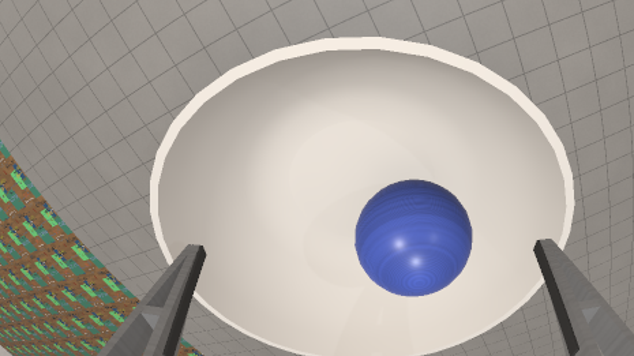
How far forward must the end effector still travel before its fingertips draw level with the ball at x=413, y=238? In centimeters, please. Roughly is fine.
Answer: 1
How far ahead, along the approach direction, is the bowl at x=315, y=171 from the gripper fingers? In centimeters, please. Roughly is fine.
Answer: 5
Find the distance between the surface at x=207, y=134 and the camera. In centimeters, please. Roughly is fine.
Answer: 12
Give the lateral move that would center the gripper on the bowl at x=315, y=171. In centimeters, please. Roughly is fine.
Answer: left 2
